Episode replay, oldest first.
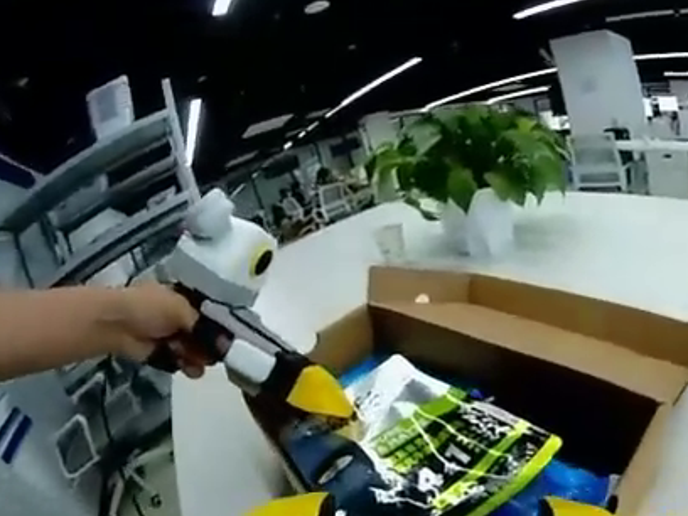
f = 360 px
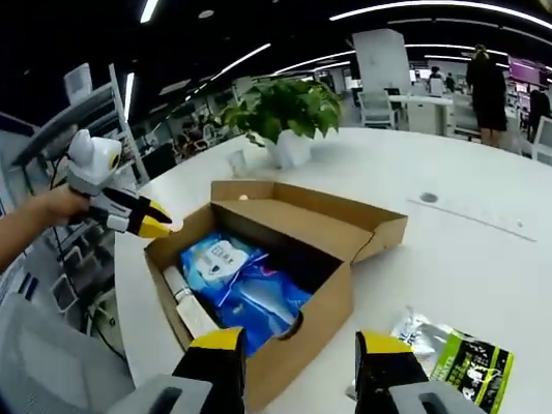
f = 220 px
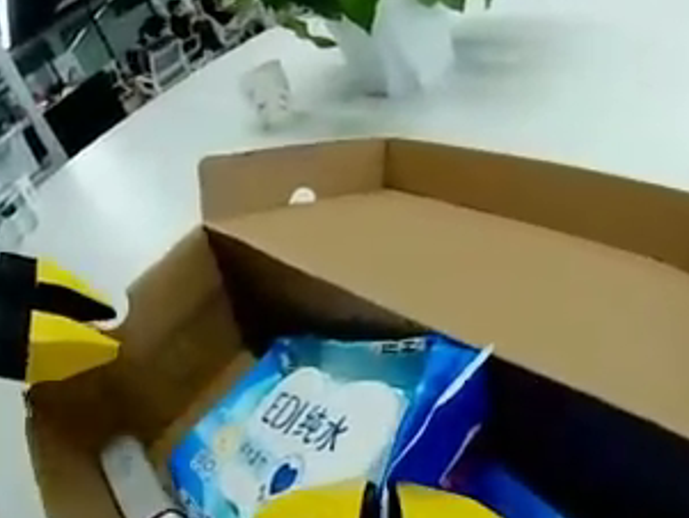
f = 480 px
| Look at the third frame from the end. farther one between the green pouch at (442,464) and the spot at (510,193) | the spot at (510,193) |
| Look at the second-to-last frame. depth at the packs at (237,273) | 0.258 m |
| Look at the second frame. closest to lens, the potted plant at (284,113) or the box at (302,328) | the box |
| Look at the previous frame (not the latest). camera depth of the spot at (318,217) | 0.360 m |
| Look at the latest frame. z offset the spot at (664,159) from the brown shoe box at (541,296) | 0.124 m |
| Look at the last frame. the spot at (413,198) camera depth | 0.338 m |
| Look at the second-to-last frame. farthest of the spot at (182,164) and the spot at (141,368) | the spot at (182,164) |
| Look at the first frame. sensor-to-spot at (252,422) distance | 0.392 m |
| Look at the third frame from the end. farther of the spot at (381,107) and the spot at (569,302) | the spot at (381,107) |
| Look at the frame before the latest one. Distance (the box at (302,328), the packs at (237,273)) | 0.125 m |
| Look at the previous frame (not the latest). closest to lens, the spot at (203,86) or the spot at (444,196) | the spot at (444,196) |
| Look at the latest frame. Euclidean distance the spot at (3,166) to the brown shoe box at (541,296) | 2.186 m |
